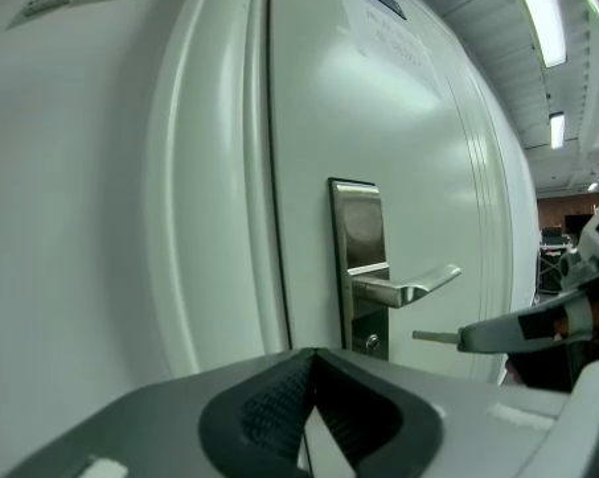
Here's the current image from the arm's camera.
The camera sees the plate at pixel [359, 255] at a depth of 0.201 m.
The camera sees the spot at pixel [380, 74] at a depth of 0.264 m.
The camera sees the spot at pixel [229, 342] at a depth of 0.141 m.
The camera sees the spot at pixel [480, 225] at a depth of 0.412 m.
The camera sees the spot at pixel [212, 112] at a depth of 0.148 m.
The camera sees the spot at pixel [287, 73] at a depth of 0.191 m.
